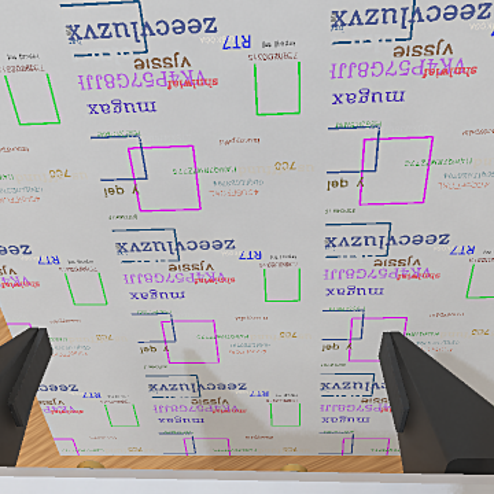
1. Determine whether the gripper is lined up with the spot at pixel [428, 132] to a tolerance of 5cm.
No.
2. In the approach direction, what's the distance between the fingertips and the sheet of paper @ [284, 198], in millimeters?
I'd say 49mm.
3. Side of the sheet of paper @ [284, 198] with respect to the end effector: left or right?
Right, as far as I can tell.
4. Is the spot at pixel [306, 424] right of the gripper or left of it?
I'm going with right.
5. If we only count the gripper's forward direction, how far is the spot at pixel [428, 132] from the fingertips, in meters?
0.048m ahead.
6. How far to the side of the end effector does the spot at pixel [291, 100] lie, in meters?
From here, 0.020m right.
